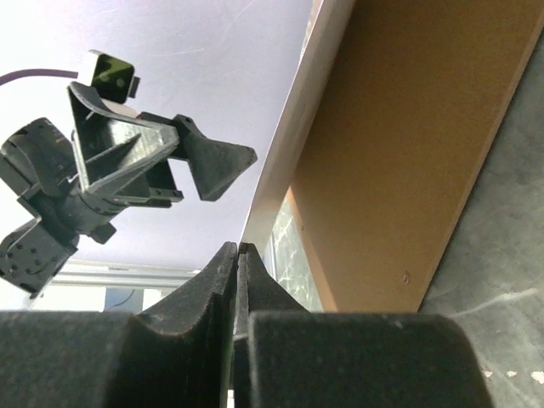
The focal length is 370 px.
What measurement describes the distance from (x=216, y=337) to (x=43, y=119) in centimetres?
37.1

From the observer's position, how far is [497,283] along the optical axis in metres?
0.127

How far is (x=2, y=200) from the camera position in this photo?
0.633 meters

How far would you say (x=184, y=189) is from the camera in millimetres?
646

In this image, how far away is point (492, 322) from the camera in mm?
128

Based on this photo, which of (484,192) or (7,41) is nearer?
(484,192)

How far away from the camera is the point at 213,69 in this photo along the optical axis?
488 mm

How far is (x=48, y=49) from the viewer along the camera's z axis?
0.454 m

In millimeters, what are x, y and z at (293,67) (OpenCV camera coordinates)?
(28, -180, 488)

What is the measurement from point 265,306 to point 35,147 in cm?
35.2

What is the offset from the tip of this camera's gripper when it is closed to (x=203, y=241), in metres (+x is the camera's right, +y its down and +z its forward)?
(-0.129, 0.060, 0.609)

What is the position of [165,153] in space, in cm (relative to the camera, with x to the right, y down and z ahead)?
(-7.4, -3.5, 25.3)

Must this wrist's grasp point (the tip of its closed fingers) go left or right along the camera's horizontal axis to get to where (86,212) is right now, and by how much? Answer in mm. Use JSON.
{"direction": "left", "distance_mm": 172}

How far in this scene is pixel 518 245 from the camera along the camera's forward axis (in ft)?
0.391

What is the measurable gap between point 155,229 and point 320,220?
0.490 meters

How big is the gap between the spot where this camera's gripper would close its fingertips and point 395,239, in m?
0.087

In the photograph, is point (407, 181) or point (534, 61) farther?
point (407, 181)

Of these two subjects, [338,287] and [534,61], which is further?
[338,287]

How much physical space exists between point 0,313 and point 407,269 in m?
0.171

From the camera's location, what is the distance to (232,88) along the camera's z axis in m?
0.510

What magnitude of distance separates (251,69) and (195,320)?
0.468 metres

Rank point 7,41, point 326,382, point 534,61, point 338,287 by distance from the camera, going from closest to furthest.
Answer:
point 326,382, point 534,61, point 338,287, point 7,41

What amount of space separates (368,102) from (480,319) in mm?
146

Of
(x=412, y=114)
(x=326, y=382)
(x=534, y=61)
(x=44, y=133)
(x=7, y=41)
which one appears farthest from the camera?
(x=7, y=41)

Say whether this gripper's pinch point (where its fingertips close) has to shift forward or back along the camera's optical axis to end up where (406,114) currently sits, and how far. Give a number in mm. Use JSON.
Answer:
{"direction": "forward", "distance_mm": 39}

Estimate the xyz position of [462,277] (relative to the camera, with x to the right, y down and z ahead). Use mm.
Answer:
(72, 28, 144)

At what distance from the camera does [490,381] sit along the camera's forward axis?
127 millimetres
